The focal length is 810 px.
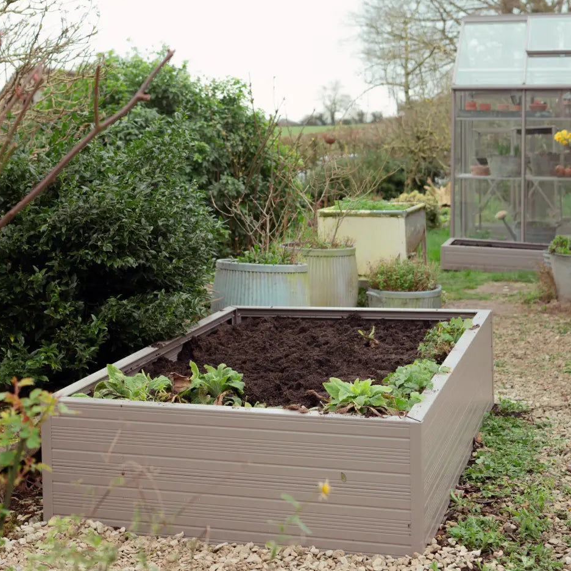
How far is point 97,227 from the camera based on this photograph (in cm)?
417

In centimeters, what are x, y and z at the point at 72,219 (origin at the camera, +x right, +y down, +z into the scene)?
(-109, -34, 415)

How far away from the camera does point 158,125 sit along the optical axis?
4839mm

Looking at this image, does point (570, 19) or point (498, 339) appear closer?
point (498, 339)

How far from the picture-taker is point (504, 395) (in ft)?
17.7

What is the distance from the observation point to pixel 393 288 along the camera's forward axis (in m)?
7.12

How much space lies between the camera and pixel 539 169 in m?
11.0

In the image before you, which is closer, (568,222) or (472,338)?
(472,338)

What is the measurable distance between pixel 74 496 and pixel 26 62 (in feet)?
9.97

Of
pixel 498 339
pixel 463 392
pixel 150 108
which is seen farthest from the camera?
pixel 150 108

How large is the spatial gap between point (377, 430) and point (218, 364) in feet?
4.95

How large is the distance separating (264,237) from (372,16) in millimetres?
14413

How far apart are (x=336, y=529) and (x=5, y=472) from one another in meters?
1.47

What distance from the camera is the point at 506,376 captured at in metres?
5.90

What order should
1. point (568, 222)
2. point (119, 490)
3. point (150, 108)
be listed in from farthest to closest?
point (568, 222) → point (150, 108) → point (119, 490)

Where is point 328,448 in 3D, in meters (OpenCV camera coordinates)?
(0.15, 0.59, 2.93)

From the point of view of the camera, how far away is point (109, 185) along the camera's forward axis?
429 cm

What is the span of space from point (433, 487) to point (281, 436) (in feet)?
2.04

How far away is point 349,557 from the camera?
2923mm

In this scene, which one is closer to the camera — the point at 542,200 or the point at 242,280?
the point at 242,280

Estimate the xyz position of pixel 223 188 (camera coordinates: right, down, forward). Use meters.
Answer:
(-0.66, -1.03, 8.64)

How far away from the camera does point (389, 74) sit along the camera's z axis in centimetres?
1882

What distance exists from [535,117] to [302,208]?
3991 millimetres
